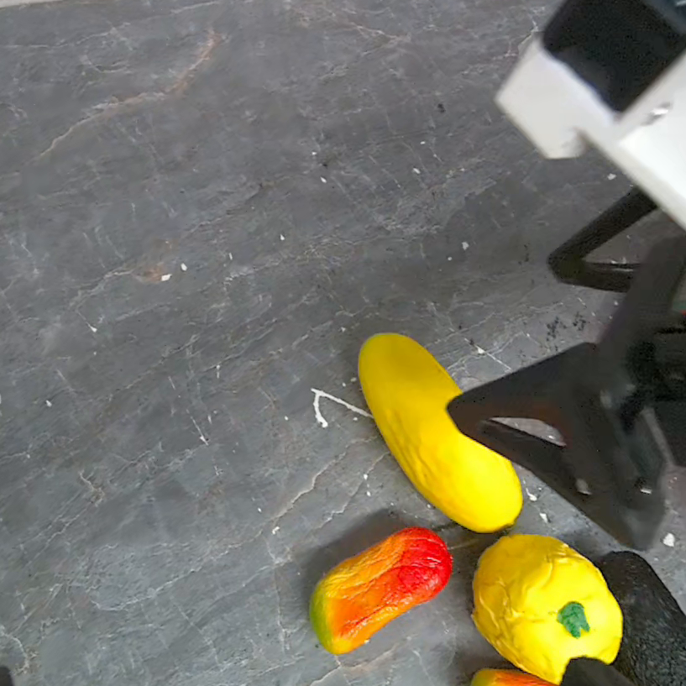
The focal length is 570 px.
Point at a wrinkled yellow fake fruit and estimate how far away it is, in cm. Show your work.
Pixel: (545, 603)
Opposite edges: (508, 659), (586, 558)
Size in pixels = √((586 - 508)² + (659 - 558)²) = 128 px
Real size ≈ 6.0 cm
Depth = focal length · real size / size in pixels = 570 · 6.0 / 128 = 26.7 cm
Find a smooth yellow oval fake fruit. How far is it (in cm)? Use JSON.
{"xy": [461, 473], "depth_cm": 30.9}
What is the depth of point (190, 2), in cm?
48.1
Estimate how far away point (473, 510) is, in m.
0.32
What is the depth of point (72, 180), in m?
0.41
